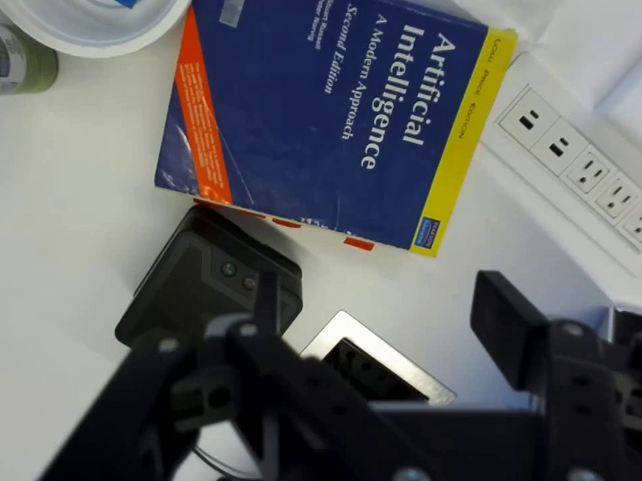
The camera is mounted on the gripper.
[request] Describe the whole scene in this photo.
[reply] A blue textbook titled Artificial Intelligence: A Modern Approach lies on a white surface, with a black box-like object below it and a white round container at the upper left. A strip of white power outlets runs along the right side, and a metal-framed outlet sits near the bottom. Black gripper parts fill the lower part of the view.
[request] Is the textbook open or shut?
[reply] The textbook is shut.
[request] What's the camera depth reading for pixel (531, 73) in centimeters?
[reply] about 43.5 centimeters
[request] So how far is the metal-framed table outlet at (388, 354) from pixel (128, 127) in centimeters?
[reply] about 33.2 centimeters
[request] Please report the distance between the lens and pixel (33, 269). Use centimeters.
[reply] about 44.4 centimeters
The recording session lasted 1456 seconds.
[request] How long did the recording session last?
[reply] 1456 seconds
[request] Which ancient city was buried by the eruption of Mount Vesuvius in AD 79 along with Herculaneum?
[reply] Pompeii was buried along with Herculaneum.
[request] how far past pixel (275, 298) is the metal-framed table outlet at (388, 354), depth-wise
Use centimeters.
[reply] about 36.9 centimeters
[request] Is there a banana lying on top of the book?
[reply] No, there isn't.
